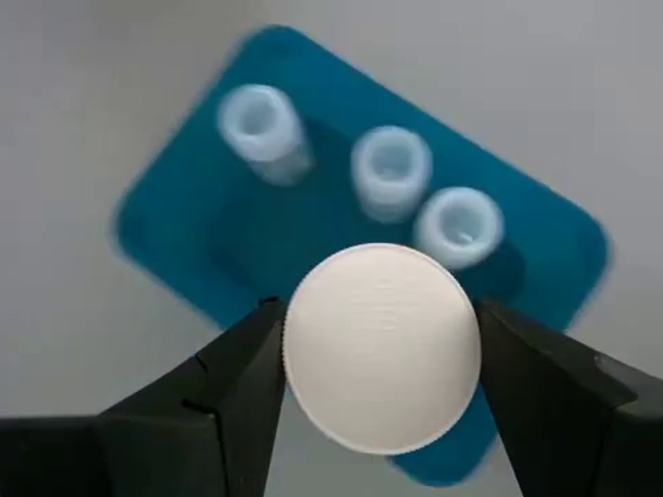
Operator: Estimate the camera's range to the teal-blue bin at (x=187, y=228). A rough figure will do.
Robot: 25 cm
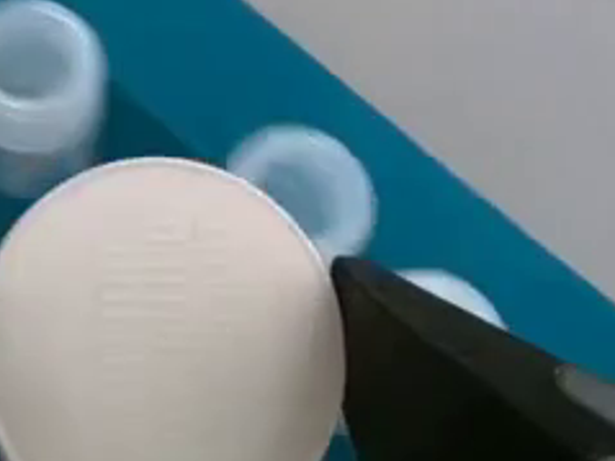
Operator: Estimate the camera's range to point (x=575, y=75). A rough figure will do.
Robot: 28 cm
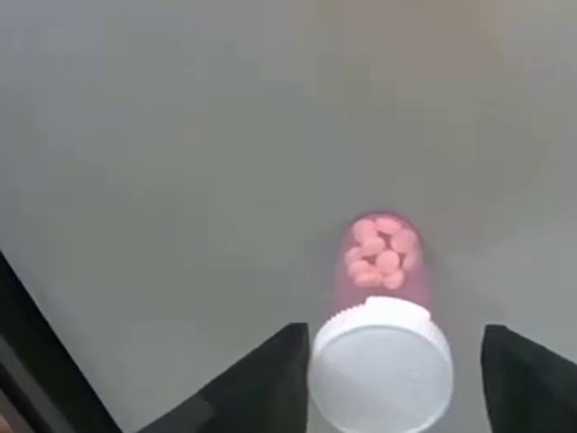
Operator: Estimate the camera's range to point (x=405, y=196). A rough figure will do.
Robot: 14 cm
